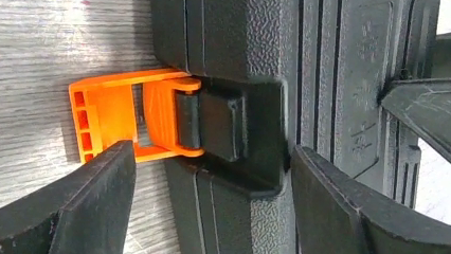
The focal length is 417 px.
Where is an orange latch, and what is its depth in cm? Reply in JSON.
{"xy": [113, 118], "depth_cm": 16.5}
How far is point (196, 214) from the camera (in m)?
0.18
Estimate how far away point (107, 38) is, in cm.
16.5
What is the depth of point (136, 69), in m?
0.18
